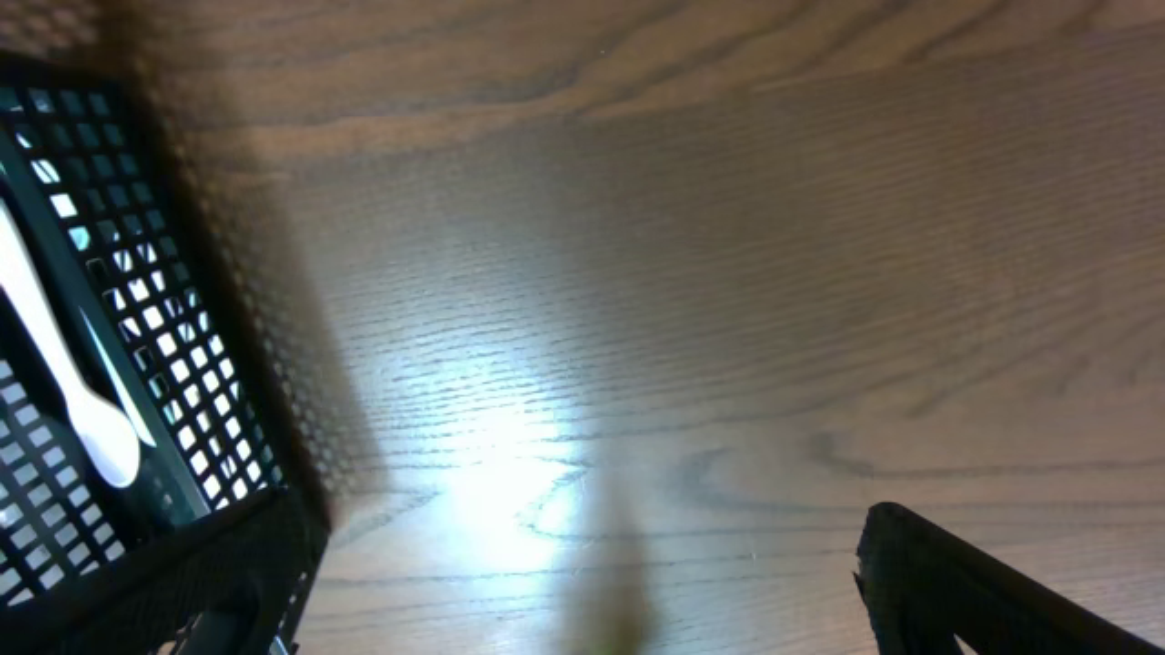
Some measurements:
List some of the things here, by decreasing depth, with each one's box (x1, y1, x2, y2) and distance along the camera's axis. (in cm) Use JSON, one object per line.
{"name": "white plastic spoon", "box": [0, 202, 140, 488], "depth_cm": 30.2}
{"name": "black plastic basket", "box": [0, 55, 326, 653], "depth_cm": 7.8}

